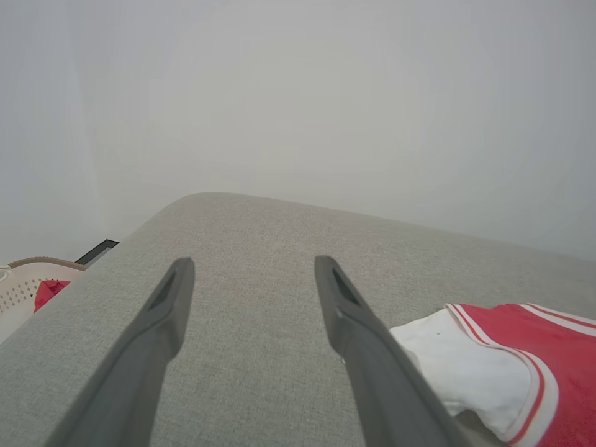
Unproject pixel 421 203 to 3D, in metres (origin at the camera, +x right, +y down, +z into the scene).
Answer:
(0.269, -0.042, 0.706)

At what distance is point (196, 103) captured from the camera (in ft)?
2.201

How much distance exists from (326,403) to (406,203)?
1.850ft

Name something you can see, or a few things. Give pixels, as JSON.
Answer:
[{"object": "garment", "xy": [577, 366]}]

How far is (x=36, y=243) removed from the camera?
65.4 cm

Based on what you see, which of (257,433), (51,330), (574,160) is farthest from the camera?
(574,160)

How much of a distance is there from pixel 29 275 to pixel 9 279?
1.53 inches

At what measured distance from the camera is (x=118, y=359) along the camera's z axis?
60 mm

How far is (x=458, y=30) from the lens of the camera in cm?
55.7

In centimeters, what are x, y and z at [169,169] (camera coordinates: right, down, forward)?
(-32.8, -13.9, 75.5)

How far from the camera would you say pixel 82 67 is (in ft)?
2.187

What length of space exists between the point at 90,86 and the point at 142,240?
1.809ft

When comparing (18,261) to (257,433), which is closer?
(257,433)

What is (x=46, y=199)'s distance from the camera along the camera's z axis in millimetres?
662

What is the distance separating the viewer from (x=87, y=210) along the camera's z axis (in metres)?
0.803

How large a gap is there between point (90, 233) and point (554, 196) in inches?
45.04

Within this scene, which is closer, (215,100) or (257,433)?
(257,433)

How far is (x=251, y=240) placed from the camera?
39.3 cm
